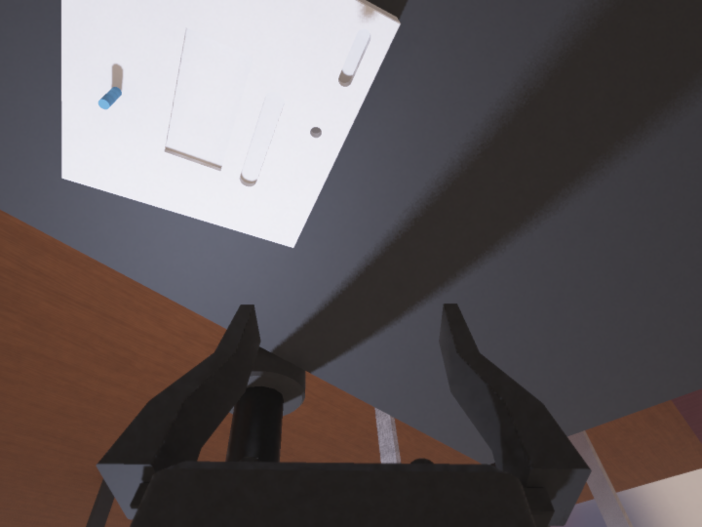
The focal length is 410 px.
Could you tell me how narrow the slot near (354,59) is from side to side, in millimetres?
7 mm

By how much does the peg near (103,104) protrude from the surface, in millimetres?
17 mm

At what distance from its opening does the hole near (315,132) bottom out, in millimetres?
6 mm

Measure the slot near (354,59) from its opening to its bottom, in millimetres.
6 mm

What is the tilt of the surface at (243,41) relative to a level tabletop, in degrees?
0°

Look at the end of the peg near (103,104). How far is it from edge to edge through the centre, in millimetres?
5 mm

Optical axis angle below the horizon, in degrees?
47°

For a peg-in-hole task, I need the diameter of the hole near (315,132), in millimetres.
7 mm

